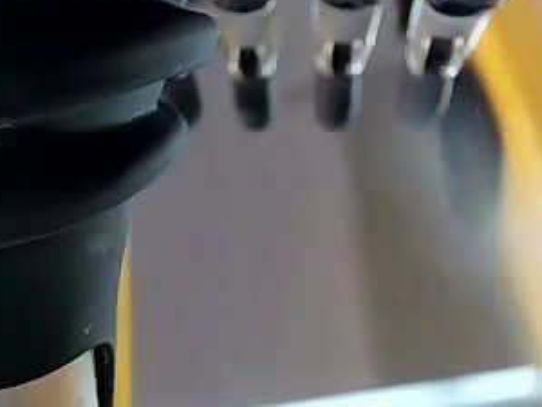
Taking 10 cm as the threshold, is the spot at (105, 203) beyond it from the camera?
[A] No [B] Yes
[A]
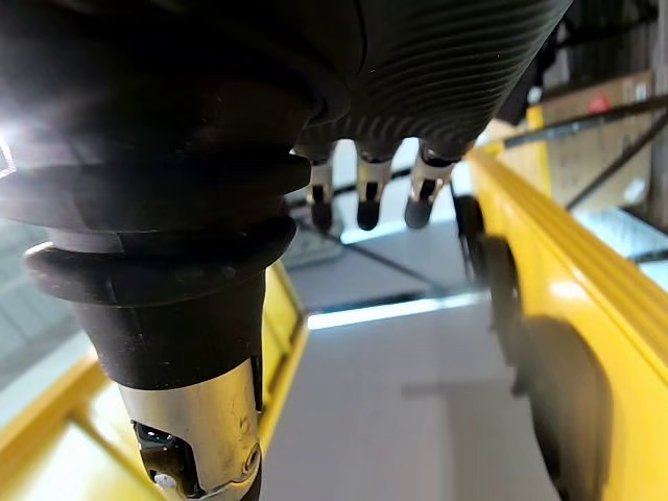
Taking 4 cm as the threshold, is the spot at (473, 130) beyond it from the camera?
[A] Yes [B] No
[A]
